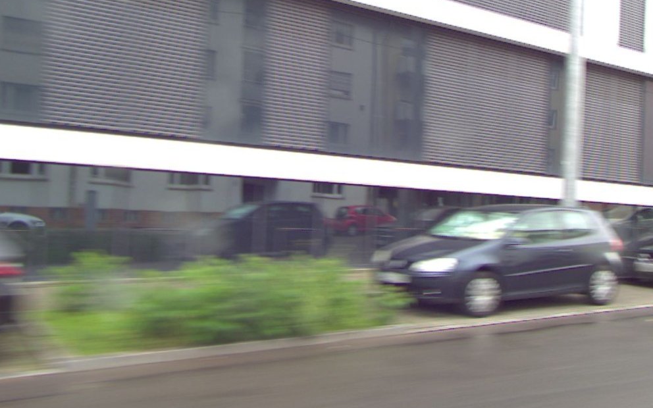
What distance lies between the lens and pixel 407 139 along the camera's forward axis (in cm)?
1453

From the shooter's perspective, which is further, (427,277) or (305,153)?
(305,153)

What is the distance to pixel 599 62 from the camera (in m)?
18.1

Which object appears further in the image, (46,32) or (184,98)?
(184,98)

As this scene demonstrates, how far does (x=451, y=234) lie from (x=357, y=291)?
7.27 ft

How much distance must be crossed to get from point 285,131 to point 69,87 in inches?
164

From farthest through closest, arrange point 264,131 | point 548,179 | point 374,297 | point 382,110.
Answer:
1. point 548,179
2. point 382,110
3. point 264,131
4. point 374,297

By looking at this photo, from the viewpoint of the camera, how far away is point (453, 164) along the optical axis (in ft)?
48.6

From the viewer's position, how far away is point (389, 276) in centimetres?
906

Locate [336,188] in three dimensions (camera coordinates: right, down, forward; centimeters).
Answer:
(52, -86, 3741)

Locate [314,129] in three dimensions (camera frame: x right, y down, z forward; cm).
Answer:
(-24, -146, 1324)

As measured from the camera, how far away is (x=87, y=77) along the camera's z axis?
35.4 ft

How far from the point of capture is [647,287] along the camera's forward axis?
1200cm

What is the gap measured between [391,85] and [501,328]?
742 cm

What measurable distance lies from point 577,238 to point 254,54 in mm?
6597

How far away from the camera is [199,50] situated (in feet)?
38.6

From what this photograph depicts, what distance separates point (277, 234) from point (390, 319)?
506cm

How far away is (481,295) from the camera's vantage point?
8.89 m

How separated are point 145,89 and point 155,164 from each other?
132 cm

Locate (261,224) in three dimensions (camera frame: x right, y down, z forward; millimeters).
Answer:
(-1293, 376, 12735)

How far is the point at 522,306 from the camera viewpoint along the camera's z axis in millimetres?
9446

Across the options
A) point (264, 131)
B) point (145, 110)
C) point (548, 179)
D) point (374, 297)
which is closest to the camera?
point (374, 297)

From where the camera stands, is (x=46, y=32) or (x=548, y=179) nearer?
(x=46, y=32)
